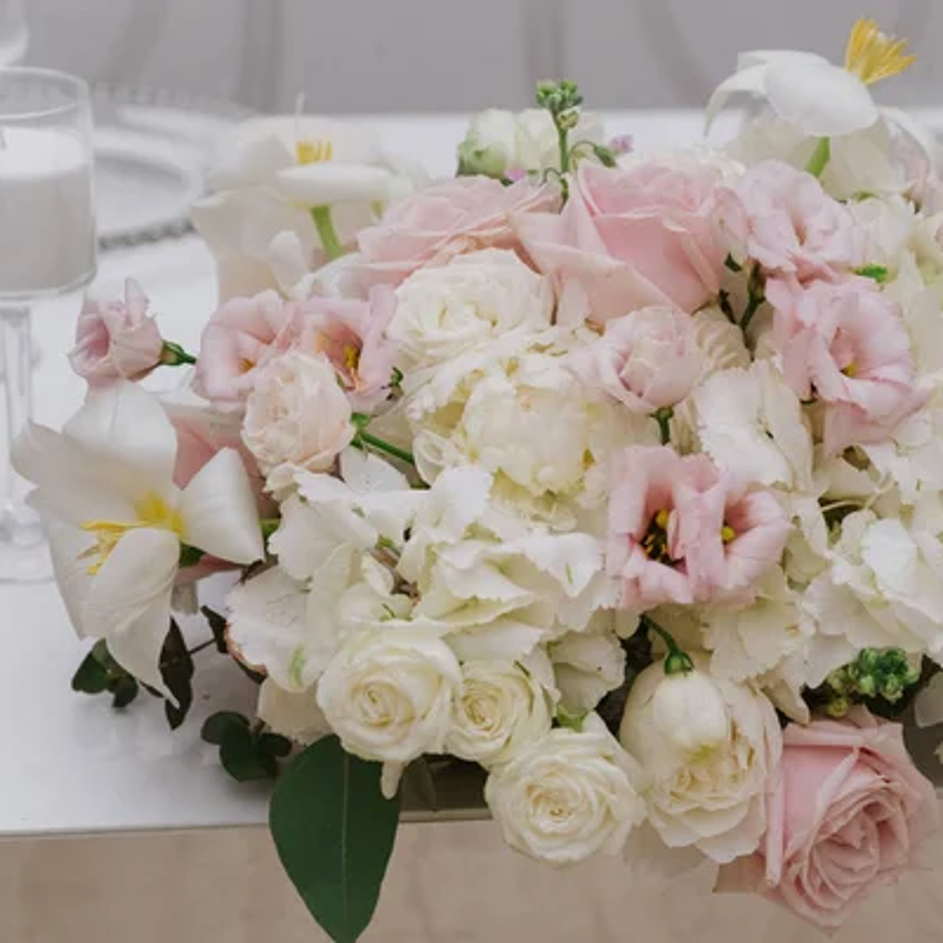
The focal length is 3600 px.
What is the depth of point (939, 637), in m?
1.266
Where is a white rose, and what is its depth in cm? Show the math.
Position in the image: (706, 774)
Edge pixels: (661, 663), (734, 859)
Apparent span = √((734 − 661)² + (859 − 663)²) = 209 px
Actual span ≈ 7.3 cm
Distance from the camera = focal length × actual span / apparent span = 3600 × 7.3 / 209 = 125.7 cm
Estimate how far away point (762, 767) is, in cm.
125.5
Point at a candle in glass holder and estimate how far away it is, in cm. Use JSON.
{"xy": [8, 210], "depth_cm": 151.2}
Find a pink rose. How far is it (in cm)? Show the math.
Position in the image: (838, 819)
Edge pixels: (781, 904), (899, 724)
Apparent span = √((899 − 781)² + (904 − 724)²) = 215 px
Actual span ≈ 7.6 cm
Distance from the camera = focal length × actual span / apparent span = 3600 × 7.6 / 215 = 127.3 cm
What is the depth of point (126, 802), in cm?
133.9
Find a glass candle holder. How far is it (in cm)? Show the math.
Position in the image: (8, 248)
Edge pixels: (3, 578), (8, 69)
Apparent span = √((8 − 3)² + (578 − 69)²) = 509 px
Actual span ≈ 21.5 cm
Distance from the camera = focal length × actual span / apparent span = 3600 × 21.5 / 509 = 152.1 cm
